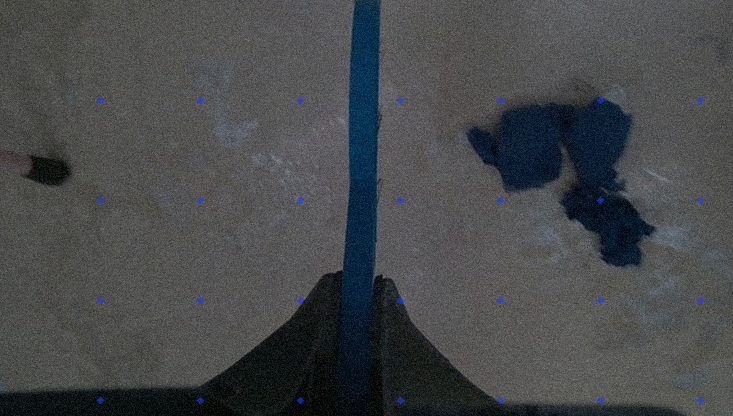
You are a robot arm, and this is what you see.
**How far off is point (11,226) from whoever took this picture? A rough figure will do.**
42 cm.

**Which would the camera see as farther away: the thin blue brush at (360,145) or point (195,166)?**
Point (195,166).

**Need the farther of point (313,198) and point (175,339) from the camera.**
Point (175,339).

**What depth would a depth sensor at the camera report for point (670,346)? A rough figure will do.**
33 cm.

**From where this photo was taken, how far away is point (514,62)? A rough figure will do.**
29 cm.

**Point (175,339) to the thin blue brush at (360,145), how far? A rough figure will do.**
34 cm.

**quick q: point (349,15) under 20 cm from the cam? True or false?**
False.

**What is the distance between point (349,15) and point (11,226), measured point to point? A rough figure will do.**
33 cm.

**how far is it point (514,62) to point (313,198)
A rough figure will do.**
15 cm.

